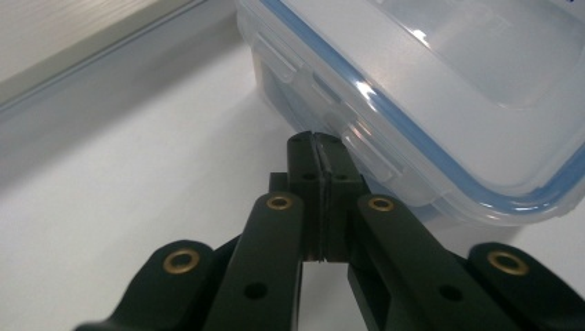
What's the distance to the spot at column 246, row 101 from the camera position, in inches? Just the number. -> 6
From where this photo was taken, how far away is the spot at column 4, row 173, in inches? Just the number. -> 5
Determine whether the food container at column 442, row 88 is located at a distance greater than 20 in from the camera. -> Nope.
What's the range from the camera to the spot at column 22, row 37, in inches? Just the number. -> 6
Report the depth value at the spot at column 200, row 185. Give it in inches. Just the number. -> 5
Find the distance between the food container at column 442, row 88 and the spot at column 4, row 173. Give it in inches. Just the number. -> 9
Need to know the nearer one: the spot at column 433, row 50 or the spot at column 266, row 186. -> spot at column 266, row 186
